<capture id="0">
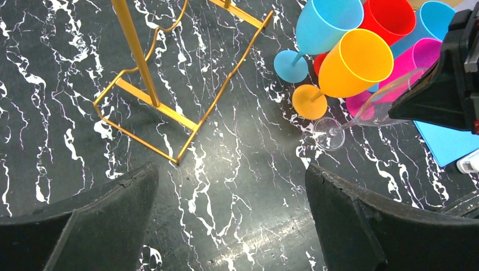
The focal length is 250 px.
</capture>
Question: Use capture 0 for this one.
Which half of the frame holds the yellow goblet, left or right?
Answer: right

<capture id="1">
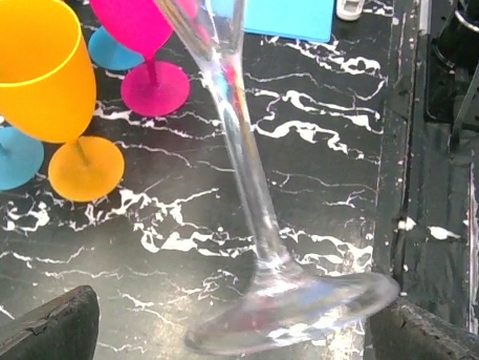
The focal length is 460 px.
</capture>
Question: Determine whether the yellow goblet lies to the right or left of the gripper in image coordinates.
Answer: left

